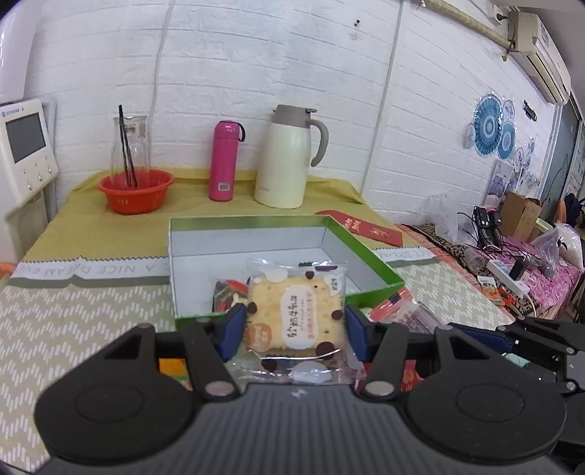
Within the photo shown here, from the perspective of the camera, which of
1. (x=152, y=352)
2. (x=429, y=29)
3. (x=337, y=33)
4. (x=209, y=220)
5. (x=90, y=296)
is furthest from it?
(x=429, y=29)

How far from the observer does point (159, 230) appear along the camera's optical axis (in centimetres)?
46.3

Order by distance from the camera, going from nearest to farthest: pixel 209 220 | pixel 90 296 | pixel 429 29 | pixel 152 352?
pixel 152 352 < pixel 90 296 < pixel 209 220 < pixel 429 29

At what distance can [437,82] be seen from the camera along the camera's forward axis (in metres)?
0.79

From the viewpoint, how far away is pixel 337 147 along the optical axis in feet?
2.60

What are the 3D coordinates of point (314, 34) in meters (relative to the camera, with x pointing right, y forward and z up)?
(0.036, 0.587, 0.573)

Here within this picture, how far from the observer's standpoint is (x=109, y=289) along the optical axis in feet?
0.99

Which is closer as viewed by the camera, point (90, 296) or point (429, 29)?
point (90, 296)

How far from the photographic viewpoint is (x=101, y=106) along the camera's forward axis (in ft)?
1.56

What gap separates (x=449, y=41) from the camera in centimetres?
71.2

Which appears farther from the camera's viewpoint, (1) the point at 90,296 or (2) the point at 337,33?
(2) the point at 337,33

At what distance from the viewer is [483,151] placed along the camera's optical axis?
105.0 cm

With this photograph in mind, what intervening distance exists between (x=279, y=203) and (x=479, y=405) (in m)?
0.66

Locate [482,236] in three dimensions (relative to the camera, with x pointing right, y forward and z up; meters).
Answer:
(0.776, 0.984, 0.026)

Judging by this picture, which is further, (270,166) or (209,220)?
(270,166)

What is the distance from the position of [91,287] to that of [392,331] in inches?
14.98

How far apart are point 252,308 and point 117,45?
71.9cm

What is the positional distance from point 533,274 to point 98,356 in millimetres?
1292

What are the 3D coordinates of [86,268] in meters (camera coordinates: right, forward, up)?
(-0.326, 0.317, -0.039)

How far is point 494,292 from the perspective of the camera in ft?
2.08

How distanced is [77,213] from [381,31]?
975mm

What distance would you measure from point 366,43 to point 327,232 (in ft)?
2.03

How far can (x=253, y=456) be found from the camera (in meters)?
0.04
